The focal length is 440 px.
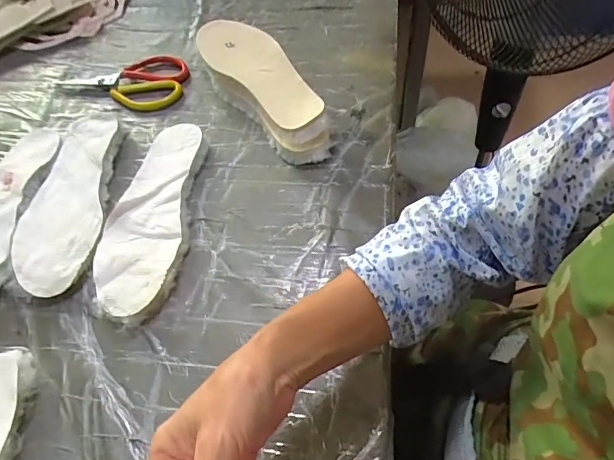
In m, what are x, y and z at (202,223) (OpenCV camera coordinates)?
(-0.116, -0.007, 0.487)

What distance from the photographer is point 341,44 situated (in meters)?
0.633

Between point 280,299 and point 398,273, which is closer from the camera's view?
point 398,273

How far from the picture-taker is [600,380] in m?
0.200

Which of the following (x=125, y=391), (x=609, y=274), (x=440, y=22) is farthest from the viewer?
(x=440, y=22)

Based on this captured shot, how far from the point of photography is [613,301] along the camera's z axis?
7.26 inches

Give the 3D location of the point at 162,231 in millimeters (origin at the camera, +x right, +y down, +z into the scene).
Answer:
(-153, 2, 467)

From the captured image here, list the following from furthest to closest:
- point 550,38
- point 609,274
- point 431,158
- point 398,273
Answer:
point 431,158 > point 550,38 > point 398,273 > point 609,274

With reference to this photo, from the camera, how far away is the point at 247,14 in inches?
27.73

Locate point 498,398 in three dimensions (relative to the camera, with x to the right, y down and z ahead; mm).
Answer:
(160, 140, 363)

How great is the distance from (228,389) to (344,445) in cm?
14.4

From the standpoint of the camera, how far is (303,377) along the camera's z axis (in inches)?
11.36

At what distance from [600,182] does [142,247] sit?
0.403m

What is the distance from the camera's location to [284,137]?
1.654 feet

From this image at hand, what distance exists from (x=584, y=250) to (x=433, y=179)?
3.356 ft

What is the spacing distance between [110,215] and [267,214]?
174 mm

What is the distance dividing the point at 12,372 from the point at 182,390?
15.2 cm

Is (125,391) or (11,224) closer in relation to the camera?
(125,391)

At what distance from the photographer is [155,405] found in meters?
0.381

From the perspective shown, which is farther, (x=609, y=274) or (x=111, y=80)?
(x=111, y=80)

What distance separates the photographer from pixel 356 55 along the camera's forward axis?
0.624 meters

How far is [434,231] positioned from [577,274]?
0.380 feet

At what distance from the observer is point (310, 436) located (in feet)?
1.166
